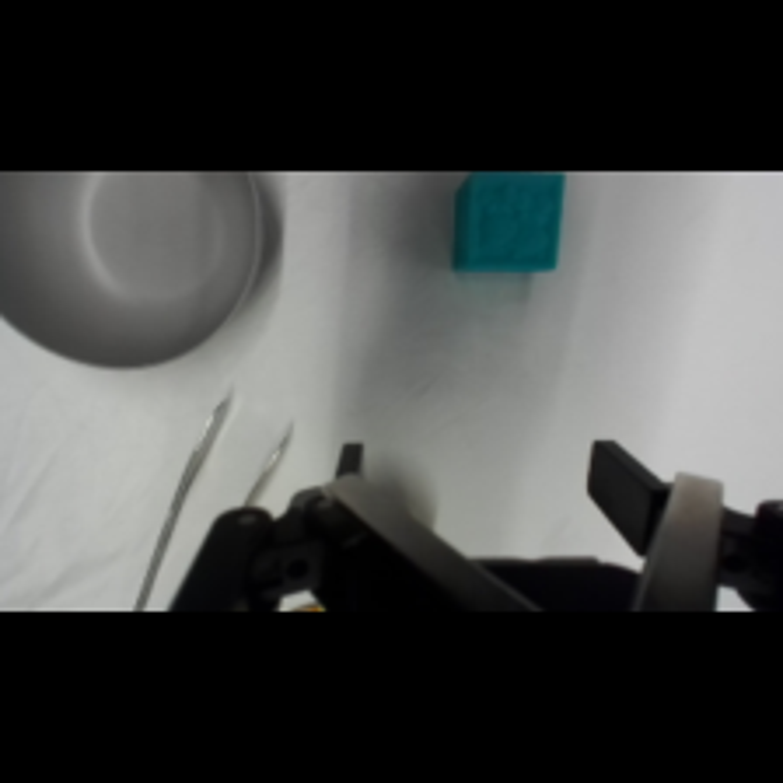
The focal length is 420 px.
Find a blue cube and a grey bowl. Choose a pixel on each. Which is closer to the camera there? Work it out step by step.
Blue cube: pixel (508, 221), depth ≈ 25.1 cm
Grey bowl: pixel (99, 267), depth ≈ 29.5 cm
Comparison: 25.1 < 29.5
Closer to the camera: blue cube
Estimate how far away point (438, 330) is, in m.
0.31
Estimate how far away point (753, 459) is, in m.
0.34
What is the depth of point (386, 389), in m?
0.32
